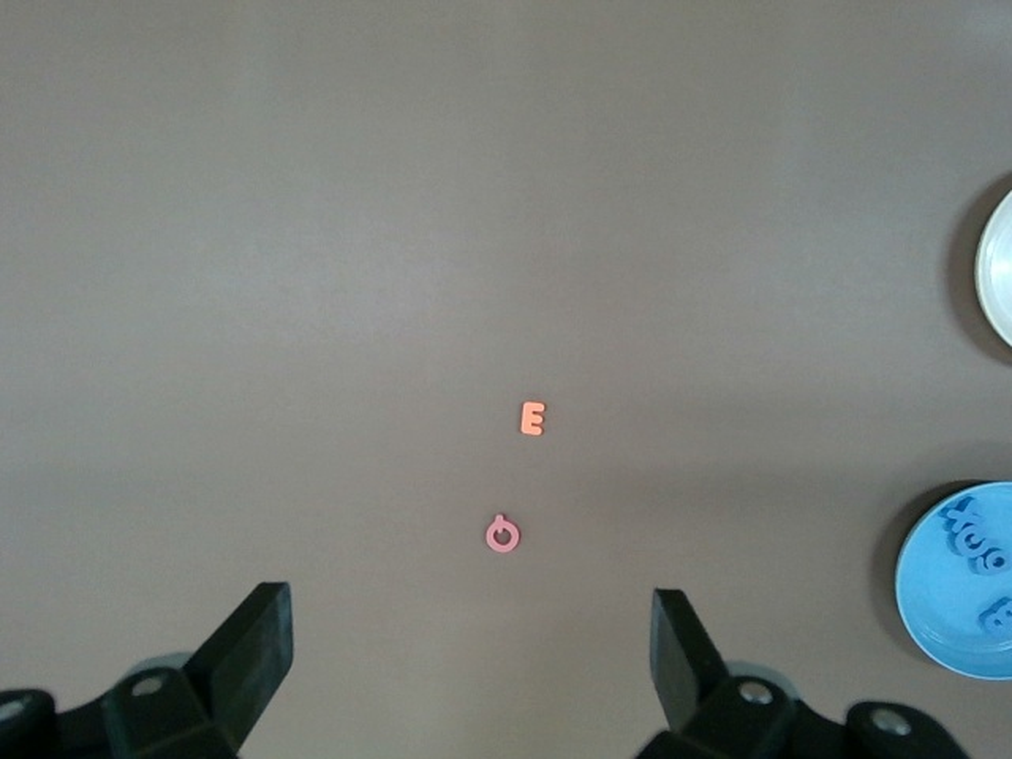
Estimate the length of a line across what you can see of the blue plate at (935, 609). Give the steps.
True size: about 17.6 cm
Edge pixels: (952, 494), (952, 671)
Apparent size = 671 - 494 = 177 px
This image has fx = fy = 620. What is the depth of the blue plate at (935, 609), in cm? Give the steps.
Depth = focal length * true size / apparent size = 620 * 17.6 / 177 = 61.6 cm
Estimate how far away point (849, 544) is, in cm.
61.4
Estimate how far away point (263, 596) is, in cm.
13.9
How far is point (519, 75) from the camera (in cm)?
58.3
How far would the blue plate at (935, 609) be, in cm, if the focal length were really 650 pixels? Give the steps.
Depth = focal length * true size / apparent size = 650 * 17.6 / 177 = 64.6 cm
